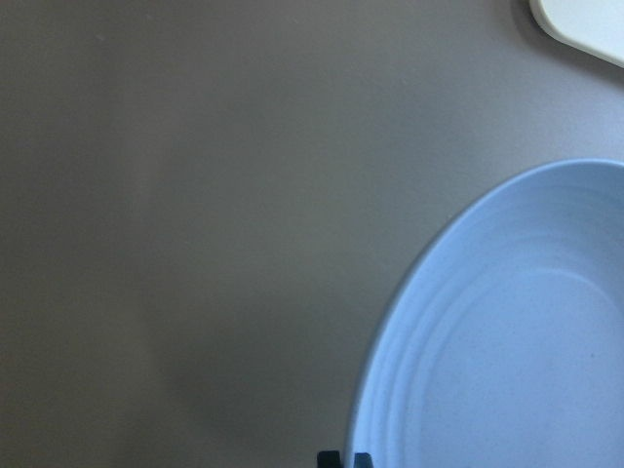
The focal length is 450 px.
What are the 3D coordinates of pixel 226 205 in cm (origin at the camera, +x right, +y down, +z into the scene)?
(-4.6, -1.7, 24.3)

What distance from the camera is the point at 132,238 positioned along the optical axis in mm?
227

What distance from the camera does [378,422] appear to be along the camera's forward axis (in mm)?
172

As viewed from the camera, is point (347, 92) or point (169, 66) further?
point (347, 92)

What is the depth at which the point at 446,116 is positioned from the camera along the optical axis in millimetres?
289

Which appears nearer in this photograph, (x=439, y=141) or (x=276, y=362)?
(x=276, y=362)

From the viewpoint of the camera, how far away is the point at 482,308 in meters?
0.193

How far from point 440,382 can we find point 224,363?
0.375 feet

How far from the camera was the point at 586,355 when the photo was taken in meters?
0.208

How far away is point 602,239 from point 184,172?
202mm

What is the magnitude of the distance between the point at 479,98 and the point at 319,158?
0.398ft

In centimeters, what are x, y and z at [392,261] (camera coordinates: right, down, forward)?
(4.9, 1.6, 27.7)

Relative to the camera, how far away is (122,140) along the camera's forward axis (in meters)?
0.225

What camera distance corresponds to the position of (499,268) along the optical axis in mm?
194

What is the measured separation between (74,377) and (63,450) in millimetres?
35

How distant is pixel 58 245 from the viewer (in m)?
0.216

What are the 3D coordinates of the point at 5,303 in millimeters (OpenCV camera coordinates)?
(-142, 31, 208)

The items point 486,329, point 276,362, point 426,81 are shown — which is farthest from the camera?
point 426,81

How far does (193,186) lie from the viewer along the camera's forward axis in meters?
0.237

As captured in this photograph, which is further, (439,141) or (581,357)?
(439,141)

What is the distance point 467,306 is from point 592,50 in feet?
0.836

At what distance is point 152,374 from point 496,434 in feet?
0.542

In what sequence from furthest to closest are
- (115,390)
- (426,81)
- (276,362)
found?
(426,81) → (276,362) → (115,390)
